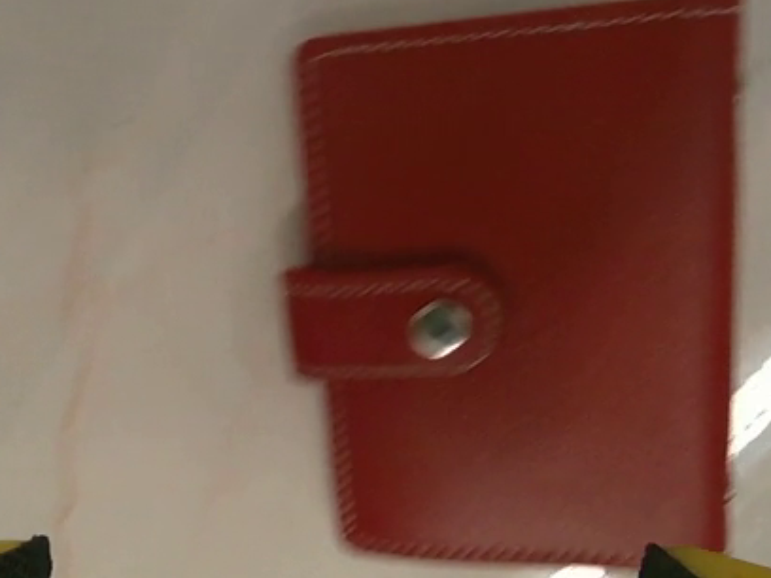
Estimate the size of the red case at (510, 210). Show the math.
Actual span ≈ 10.3 cm
Edges: (501, 560), (516, 16)
Apparent span = √((516 - 501)² + (560 - 16)²) = 544 px
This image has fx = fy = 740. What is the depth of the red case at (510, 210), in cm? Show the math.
Depth = focal length × actual span / apparent span = 740 × 10.3 / 544 = 14.0 cm
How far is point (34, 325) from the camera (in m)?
0.167
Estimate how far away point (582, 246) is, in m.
0.129
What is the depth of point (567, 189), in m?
0.127
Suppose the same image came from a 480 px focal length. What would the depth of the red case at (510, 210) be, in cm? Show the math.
Depth = focal length × actual span / apparent span = 480 × 10.3 / 544 = 9.1 cm
